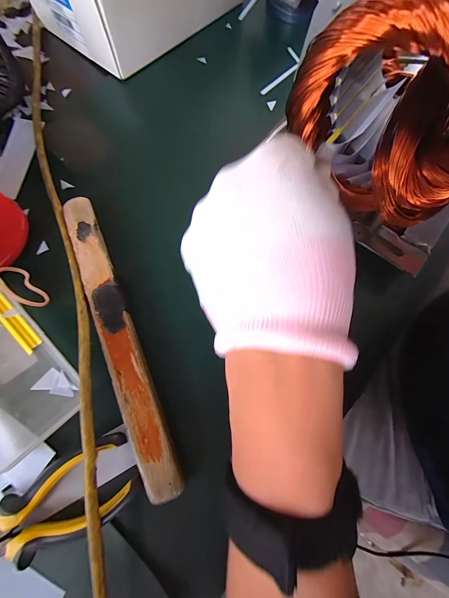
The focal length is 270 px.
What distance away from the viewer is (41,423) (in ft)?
0.707

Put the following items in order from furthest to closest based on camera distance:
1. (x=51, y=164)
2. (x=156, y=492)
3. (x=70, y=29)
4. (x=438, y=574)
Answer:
(x=438, y=574), (x=70, y=29), (x=51, y=164), (x=156, y=492)

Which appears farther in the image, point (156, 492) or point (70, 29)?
point (70, 29)

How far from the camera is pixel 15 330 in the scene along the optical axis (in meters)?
0.241

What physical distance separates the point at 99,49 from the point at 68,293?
0.302 metres

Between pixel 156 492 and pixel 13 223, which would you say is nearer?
pixel 156 492

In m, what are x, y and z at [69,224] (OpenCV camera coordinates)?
(-0.150, -0.072, 0.263)

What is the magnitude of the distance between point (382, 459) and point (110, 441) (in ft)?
1.112

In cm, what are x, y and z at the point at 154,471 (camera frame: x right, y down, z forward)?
(-5.0, 12.5, 19.4)

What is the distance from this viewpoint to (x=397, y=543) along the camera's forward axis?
39.5 centimetres

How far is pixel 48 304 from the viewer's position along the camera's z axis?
248 mm

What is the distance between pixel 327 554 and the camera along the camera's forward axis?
0.108m

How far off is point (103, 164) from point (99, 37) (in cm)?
14.0

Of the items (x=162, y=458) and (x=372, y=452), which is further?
(x=372, y=452)

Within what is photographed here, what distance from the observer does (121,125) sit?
333mm

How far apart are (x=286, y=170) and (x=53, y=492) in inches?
10.59

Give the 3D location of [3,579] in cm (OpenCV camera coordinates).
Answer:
(-16.6, 21.1, 20.2)

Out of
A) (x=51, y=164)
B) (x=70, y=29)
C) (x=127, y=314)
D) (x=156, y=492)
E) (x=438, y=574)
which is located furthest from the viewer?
(x=438, y=574)

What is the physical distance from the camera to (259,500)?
0.116m

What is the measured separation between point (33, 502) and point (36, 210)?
0.871 feet

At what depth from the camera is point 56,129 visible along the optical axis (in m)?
0.318

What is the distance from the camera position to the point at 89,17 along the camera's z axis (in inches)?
11.62

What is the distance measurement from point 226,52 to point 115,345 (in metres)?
0.413
